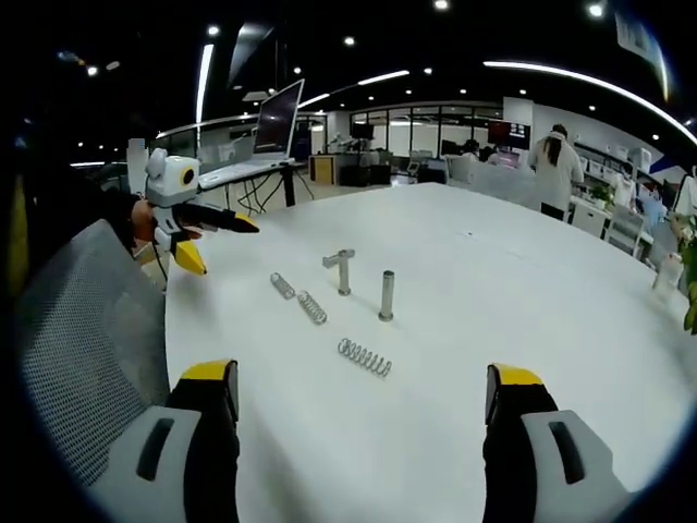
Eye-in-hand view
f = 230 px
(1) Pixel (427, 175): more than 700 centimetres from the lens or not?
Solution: no
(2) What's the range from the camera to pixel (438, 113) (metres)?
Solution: ~4.622 metres
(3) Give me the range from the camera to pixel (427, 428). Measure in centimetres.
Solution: ~13.9 centimetres
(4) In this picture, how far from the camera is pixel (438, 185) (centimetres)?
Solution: ~106.5 centimetres
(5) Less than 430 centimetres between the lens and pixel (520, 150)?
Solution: yes
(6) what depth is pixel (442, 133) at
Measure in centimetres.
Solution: ~479.8 centimetres
